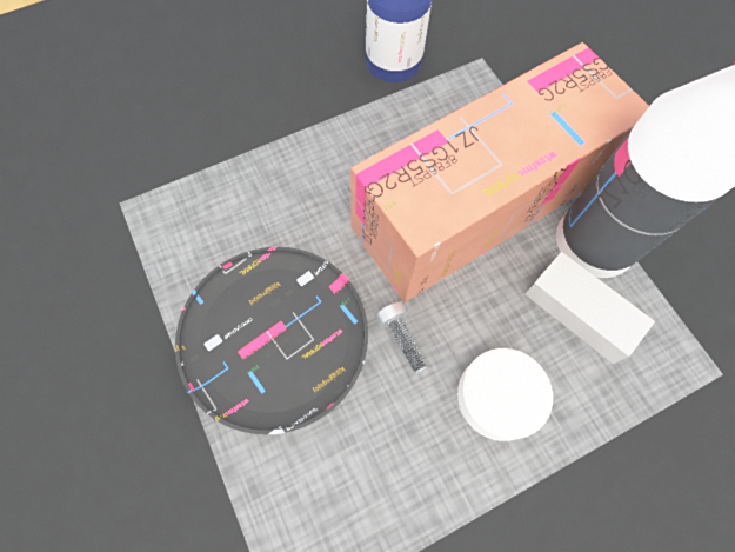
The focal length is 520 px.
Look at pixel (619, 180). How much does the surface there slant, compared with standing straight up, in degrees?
0
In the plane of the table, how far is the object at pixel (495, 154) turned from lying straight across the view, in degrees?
33
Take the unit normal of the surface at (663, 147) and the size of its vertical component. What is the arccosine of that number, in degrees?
65
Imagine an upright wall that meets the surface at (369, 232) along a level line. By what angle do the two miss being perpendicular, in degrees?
90
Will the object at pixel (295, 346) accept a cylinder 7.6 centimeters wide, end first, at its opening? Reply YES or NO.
YES
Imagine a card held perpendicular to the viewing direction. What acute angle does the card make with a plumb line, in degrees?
68
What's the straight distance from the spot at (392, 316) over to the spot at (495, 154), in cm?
13.2
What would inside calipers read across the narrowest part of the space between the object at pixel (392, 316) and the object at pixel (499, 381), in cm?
2.5
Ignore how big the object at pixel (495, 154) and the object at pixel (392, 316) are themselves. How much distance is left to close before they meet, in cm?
0.5
